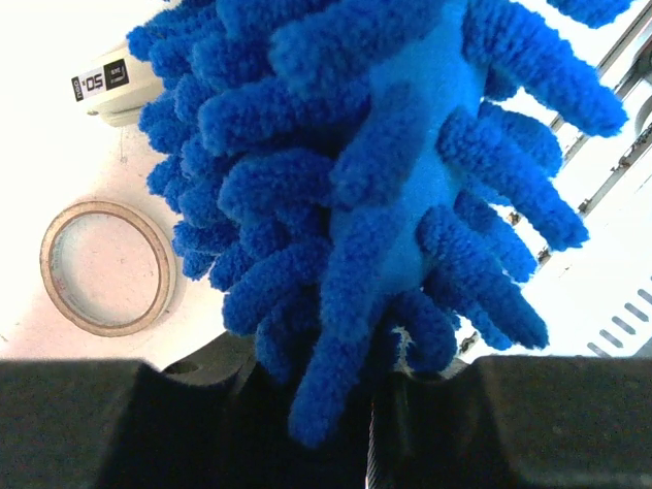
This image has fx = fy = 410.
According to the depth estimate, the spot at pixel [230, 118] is 70mm from the camera.
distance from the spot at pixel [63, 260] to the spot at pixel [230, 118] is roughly 270mm
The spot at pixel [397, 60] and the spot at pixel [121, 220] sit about 252mm from each other.
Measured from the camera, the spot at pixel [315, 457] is 87mm away.
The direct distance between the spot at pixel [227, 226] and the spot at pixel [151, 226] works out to 192mm.
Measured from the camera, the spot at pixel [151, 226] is 263mm away.
